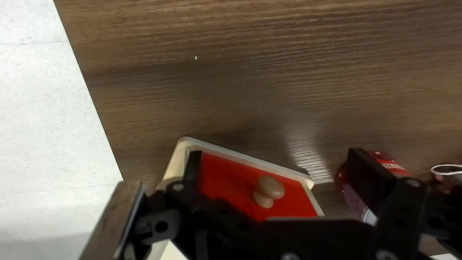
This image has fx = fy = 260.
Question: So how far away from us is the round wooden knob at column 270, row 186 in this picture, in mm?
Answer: About 209 millimetres from the camera.

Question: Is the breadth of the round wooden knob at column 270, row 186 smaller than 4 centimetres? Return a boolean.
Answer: true

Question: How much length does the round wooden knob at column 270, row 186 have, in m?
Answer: Roughly 0.022 metres.

